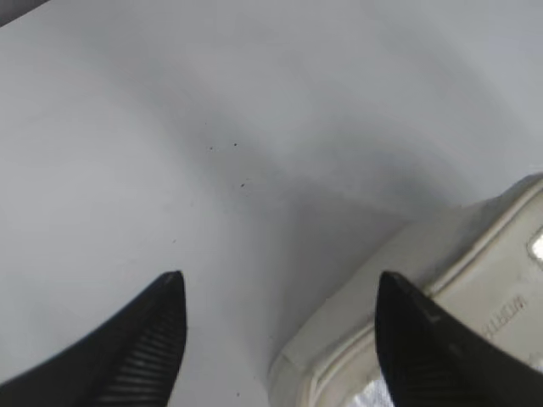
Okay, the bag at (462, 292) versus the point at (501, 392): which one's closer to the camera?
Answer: the point at (501, 392)
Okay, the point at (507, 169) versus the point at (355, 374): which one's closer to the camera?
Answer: the point at (355, 374)
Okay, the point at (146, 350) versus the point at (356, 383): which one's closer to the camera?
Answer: the point at (146, 350)
